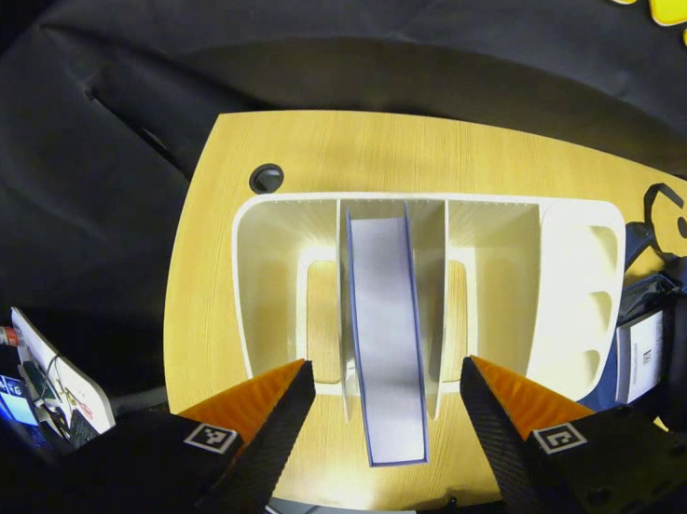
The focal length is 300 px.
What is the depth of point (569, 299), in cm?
22.5
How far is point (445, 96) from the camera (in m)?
0.38
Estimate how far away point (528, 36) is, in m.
0.23
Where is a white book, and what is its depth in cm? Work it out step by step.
Pixel: (378, 257)
Opposite edges: (354, 341), (418, 336)
Apparent span = √((418 - 354)² + (341 - 336)²) = 64 px
Real span ≈ 3.3 cm
Depth = focal length × real span / apparent span = 300 × 3.3 / 64 = 15.5 cm
